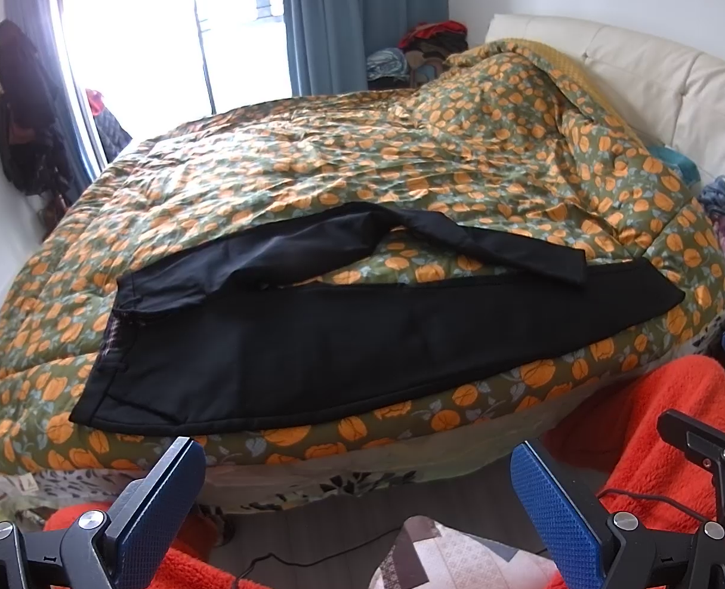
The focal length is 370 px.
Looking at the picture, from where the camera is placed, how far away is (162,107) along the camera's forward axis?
2583 mm

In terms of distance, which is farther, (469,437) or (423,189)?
(423,189)

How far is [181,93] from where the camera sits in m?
2.475

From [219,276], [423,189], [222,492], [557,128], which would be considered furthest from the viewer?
[557,128]

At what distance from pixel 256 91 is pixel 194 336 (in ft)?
8.652

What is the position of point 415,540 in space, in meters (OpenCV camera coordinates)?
(0.047, 0.209, 0.262)

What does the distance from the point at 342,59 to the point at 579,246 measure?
2255mm

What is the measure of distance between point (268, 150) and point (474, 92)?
29.90 inches

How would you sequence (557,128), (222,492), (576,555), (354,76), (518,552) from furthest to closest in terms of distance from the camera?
(354,76) → (557,128) → (222,492) → (518,552) → (576,555)

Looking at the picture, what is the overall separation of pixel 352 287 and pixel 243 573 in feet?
2.118

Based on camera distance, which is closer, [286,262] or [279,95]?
[286,262]

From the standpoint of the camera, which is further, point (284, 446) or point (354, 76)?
point (354, 76)

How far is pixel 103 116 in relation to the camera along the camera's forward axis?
249.4 cm

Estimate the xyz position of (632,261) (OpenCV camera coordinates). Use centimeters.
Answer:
(50.4, -7.7, 55.2)

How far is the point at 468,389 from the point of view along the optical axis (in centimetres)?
40.6

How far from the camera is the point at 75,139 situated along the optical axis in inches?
80.41

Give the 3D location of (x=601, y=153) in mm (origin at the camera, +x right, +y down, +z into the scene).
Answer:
(597, -373, 736)

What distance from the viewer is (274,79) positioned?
2.404 m

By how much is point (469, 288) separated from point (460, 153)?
0.651m

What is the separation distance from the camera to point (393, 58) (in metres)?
2.251

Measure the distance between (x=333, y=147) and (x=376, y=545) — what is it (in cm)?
110.8

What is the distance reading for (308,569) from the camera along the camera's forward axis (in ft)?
1.991

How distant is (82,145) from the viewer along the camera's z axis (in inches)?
84.84
